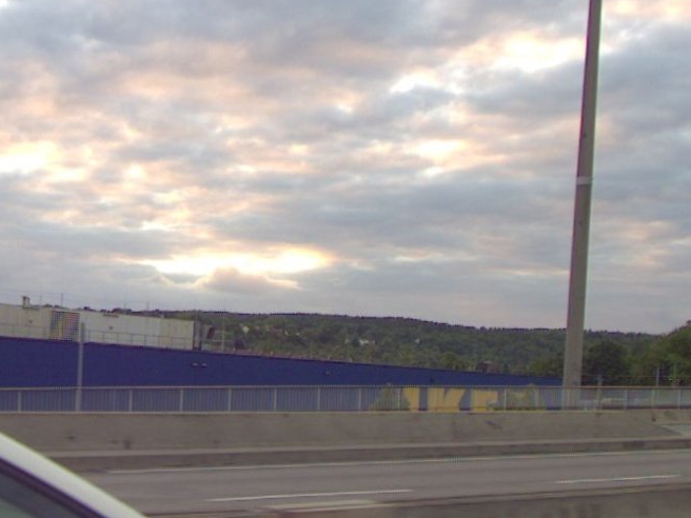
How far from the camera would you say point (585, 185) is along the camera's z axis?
50567 mm

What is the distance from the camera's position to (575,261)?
165 feet

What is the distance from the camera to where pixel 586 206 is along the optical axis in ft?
165

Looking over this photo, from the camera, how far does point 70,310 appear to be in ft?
248

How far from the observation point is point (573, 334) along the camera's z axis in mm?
49822

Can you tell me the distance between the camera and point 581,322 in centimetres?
4984

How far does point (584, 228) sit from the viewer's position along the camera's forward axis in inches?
1982
